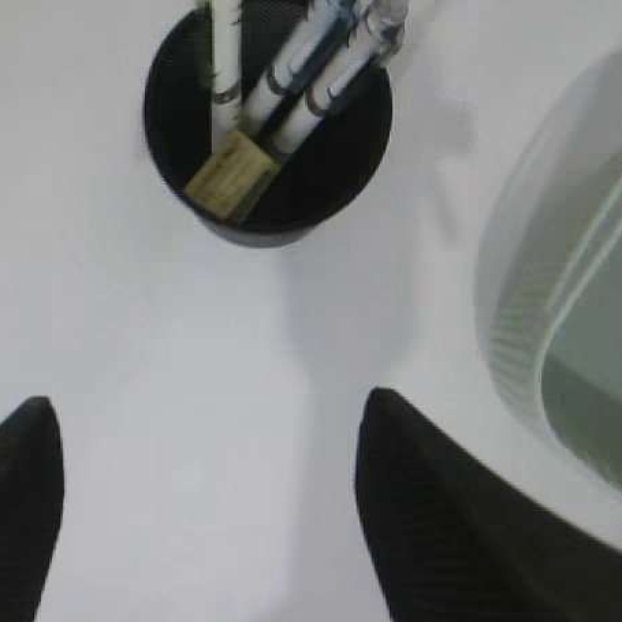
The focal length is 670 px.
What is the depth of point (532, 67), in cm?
30.9
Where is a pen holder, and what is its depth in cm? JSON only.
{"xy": [335, 163], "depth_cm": 26.0}
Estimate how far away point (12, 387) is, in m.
0.325
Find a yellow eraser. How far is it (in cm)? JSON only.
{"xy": [238, 171], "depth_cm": 24.7}
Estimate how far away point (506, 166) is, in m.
0.311
